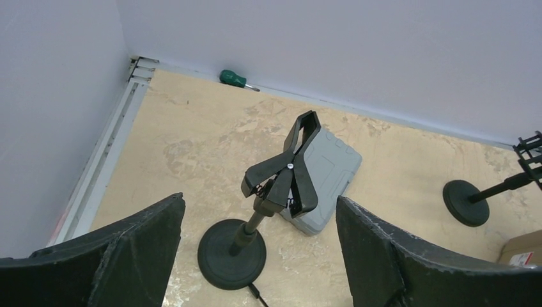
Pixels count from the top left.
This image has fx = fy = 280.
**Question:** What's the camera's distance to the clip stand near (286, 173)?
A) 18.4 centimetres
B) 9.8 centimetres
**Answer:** A

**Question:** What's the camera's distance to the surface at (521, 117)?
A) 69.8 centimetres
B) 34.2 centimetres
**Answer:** A

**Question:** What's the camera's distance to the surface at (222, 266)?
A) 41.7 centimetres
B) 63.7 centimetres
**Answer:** A

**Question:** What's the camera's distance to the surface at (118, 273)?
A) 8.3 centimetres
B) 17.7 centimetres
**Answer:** A

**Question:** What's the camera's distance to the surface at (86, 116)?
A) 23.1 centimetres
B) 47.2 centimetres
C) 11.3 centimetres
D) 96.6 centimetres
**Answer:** B

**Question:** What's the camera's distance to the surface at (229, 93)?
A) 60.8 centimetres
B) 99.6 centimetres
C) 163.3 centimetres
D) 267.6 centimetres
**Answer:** A

